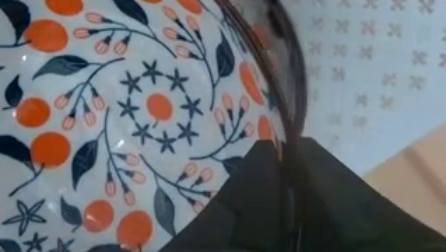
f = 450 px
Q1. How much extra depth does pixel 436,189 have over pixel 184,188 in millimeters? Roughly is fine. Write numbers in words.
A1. Two hundred two millimetres.

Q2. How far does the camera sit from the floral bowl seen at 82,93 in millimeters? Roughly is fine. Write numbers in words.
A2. One hundred sixty-three millimetres.

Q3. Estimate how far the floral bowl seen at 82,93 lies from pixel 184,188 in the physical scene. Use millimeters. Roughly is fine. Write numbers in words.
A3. Fifty millimetres.

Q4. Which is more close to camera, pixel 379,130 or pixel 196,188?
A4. Pixel 196,188.

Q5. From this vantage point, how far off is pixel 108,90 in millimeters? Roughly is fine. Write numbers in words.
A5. One hundred sixty-one millimetres.

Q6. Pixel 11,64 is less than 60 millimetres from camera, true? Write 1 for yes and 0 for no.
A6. 0

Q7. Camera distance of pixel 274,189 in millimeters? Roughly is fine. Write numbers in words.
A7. Seventy-eight millimetres.

